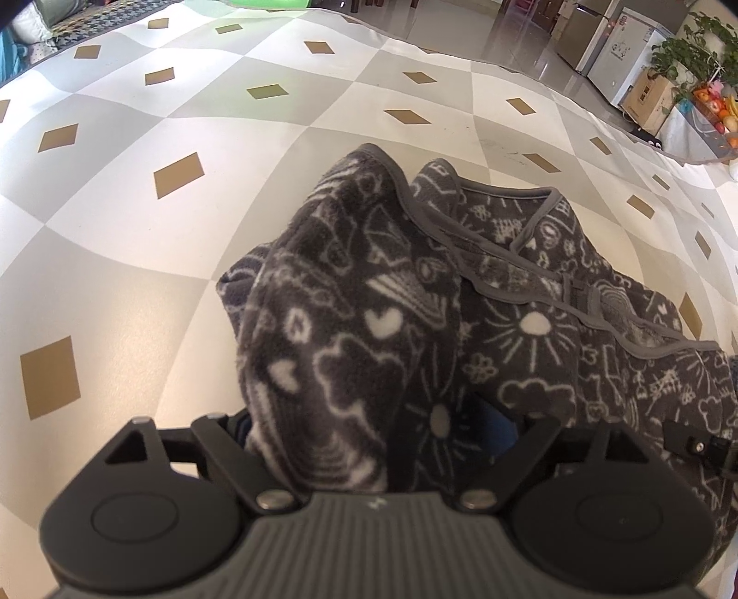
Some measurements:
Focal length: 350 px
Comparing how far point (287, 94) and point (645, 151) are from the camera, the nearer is point (287, 94).
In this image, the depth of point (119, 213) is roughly 0.20 m.
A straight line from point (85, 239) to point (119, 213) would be 0.04 m long.
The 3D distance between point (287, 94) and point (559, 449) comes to 0.43 m.
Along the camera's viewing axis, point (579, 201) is 0.31 m out.
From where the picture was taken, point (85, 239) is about 0.18 m away.
